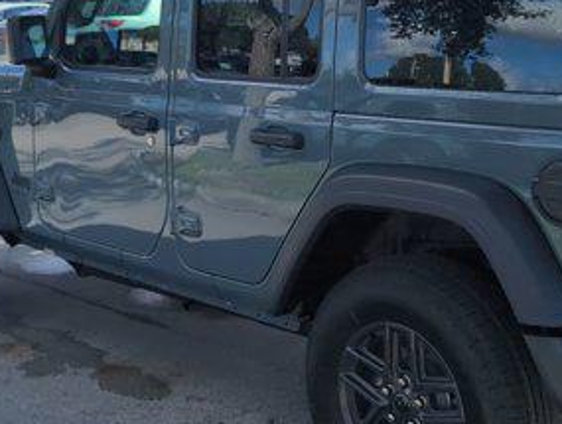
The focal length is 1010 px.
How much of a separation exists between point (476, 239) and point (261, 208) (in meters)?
0.95

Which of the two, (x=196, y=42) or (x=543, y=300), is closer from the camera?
(x=543, y=300)

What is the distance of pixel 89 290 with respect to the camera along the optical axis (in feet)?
19.5

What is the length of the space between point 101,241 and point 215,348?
3.05ft

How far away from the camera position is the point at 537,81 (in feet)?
9.07

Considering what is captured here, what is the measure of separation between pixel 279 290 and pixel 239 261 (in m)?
0.24

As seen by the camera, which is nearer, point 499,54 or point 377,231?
point 499,54

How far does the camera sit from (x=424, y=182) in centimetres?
292

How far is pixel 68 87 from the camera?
4405 millimetres

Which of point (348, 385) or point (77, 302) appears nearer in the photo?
point (348, 385)

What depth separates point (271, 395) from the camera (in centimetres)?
436

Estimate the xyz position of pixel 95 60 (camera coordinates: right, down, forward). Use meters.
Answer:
(-0.79, -0.65, 4.34)

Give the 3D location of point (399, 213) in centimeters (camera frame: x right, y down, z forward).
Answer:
(38, 1, 318)

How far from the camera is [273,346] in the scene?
4.95 meters

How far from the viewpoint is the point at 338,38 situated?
327 centimetres

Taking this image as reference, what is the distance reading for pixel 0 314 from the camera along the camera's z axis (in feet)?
18.3

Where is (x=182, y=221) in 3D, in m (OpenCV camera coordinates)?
(-0.37, 0.04, 3.88)

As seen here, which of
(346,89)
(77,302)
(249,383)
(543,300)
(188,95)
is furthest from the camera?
(77,302)

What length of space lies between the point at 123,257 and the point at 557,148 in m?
2.13

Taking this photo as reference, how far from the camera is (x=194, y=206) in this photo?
12.5 ft

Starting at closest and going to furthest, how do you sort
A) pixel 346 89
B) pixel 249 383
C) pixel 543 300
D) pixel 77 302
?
pixel 543 300, pixel 346 89, pixel 249 383, pixel 77 302

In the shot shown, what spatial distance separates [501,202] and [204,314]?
2912 mm

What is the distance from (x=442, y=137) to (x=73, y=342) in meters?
2.75
